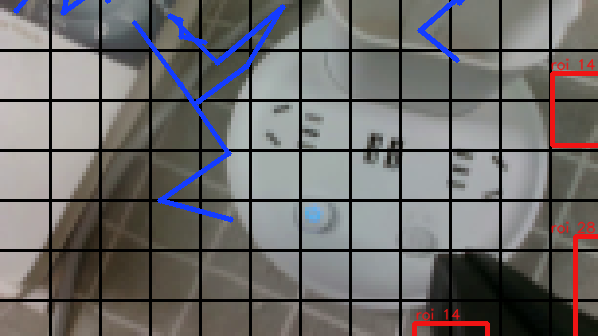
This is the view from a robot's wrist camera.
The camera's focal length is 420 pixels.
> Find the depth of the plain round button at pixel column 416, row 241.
around 17.1cm
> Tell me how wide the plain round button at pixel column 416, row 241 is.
around 1.4cm
